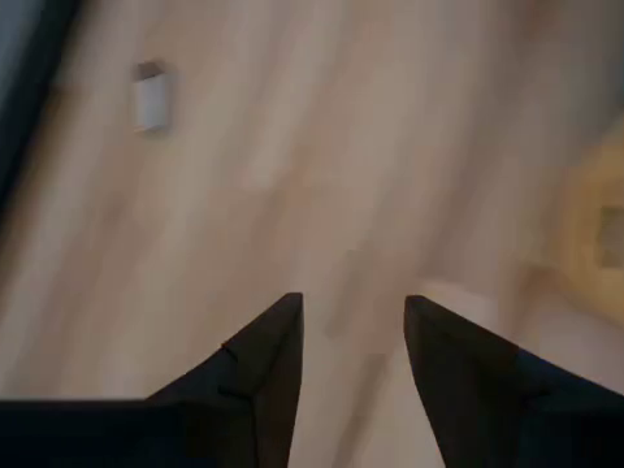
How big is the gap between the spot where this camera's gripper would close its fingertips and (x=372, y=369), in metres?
0.139

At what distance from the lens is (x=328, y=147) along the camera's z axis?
0.246 meters

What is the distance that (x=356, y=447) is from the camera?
0.232m

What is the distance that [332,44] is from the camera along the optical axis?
251 mm

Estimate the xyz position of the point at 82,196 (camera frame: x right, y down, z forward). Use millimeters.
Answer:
(-141, -23, 259)

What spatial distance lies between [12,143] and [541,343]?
32.5 cm

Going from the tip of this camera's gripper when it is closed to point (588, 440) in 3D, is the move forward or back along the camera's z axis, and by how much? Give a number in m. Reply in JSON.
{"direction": "back", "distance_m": 0.064}

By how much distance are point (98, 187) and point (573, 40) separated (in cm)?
29.3

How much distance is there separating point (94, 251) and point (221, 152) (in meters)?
0.098

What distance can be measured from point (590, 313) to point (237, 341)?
224 mm

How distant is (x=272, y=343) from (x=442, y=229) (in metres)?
0.182

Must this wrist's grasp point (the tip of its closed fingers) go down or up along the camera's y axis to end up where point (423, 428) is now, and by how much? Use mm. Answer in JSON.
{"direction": "down", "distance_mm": 87}

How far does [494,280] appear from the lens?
0.760 ft

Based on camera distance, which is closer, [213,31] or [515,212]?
[515,212]

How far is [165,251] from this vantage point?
0.251 m

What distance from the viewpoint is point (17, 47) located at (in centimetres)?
25.0

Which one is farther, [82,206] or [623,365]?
[82,206]

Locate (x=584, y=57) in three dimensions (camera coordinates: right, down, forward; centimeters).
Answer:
(15.4, -10.0, 23.6)

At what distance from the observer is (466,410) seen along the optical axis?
72 millimetres

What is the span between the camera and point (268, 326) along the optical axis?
83 mm

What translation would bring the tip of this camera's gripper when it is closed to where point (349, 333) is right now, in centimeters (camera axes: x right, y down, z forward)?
(1.0, 3.6, 12.8)

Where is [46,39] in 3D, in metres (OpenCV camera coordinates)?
(-0.160, -0.117, 0.252)

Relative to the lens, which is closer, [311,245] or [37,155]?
[311,245]

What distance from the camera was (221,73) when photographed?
0.256 metres

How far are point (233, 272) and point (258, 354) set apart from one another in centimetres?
17.9
